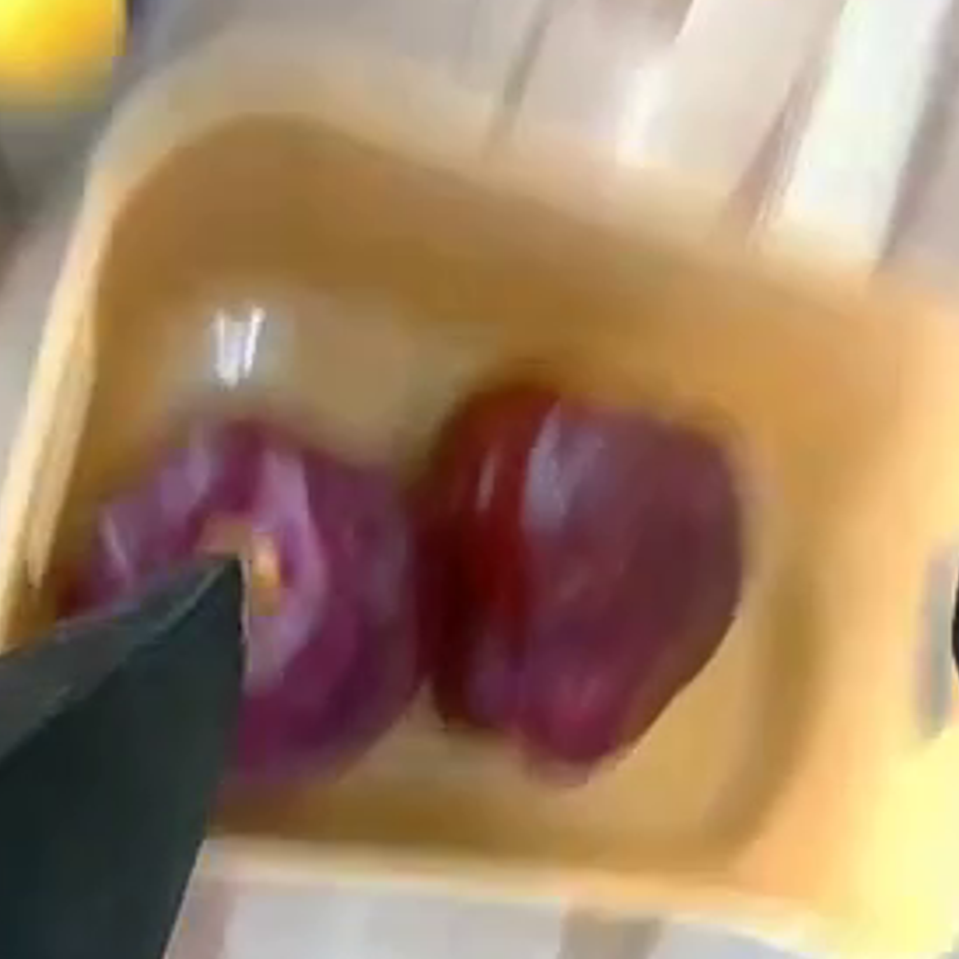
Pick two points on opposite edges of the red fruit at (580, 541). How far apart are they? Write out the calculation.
Real size ≈ 7.2 cm
Opposite edges: (524, 746), (616, 412)
Size in the image = √((616 − 524)² + (746 − 412)²) = 346 px
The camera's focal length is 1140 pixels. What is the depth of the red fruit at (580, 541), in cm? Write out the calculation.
Depth = focal length × real size ÷ size in the image = 1140 × 7.2 ÷ 346 = 23.7 cm
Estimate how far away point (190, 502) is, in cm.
19.1
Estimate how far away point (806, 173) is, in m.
0.354
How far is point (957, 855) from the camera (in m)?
0.235
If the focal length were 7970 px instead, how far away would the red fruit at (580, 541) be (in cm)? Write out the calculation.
Depth = focal length × real size ÷ size in the image = 7970 × 7.2 ÷ 346 = 165.8 cm
